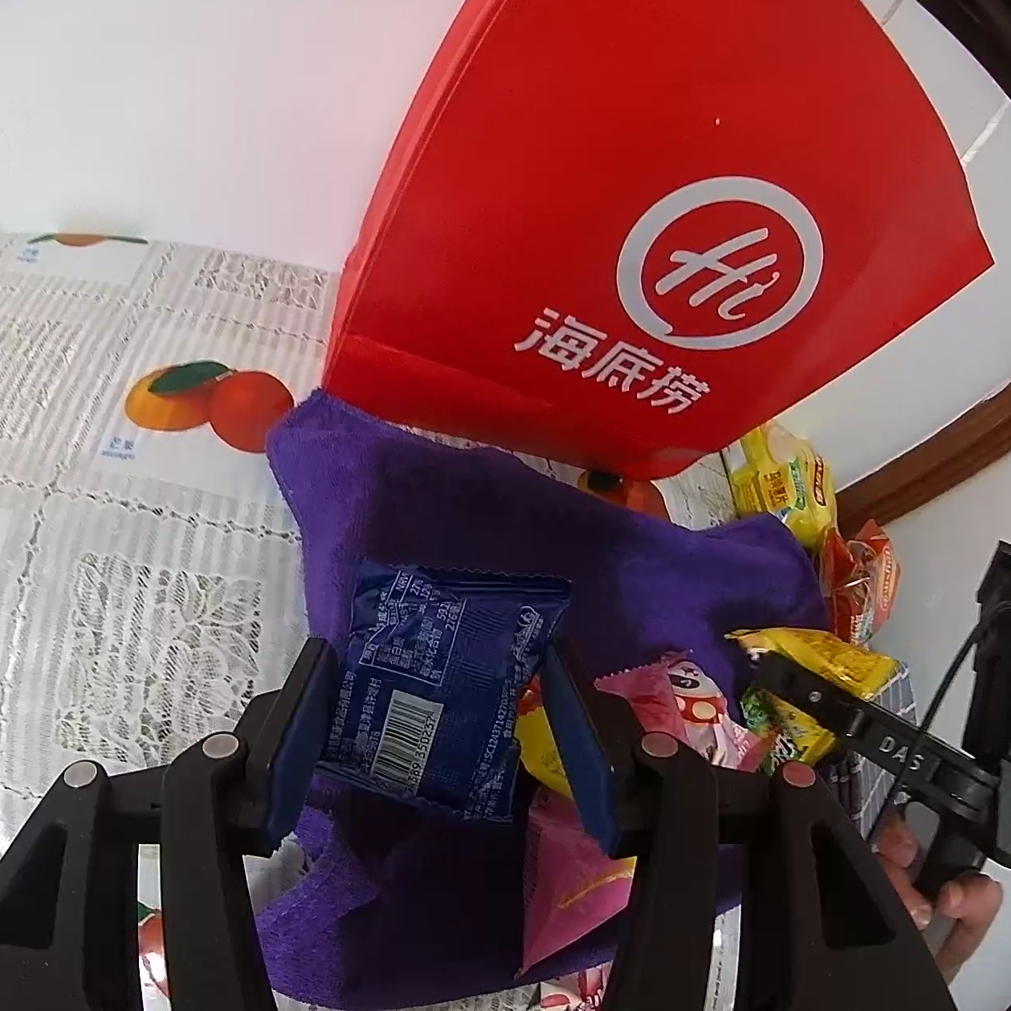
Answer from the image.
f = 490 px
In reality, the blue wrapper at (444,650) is 4.1 cm wide.
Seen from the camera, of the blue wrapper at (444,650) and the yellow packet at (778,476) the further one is the yellow packet.
